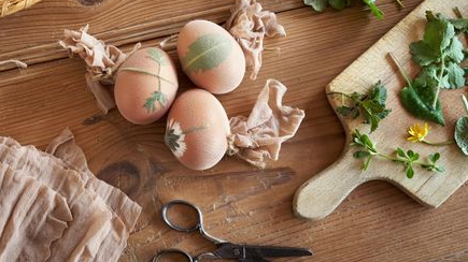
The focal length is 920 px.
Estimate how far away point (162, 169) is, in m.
0.698
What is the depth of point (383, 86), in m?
0.709
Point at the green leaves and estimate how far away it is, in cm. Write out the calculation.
Location: (396, 156)
Edge pixels: (351, 144), (443, 170)
Size in the image = √((443 - 351)² + (170 - 144)²) = 96 px
Actual size ≈ 7.2 cm
Distance from the camera = focal length × actual size / size in the image = 920 × 7.2 / 96 = 69.0 cm
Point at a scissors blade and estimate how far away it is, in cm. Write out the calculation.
Location: (258, 251)
Edge pixels: (214, 251), (312, 252)
Size in the image = √((312 - 214)² + (252 - 251)²) = 98 px
Actual size ≈ 7.2 cm
Distance from the camera = focal length × actual size / size in the image = 920 × 7.2 / 98 = 67.6 cm
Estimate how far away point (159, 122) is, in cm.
70.0
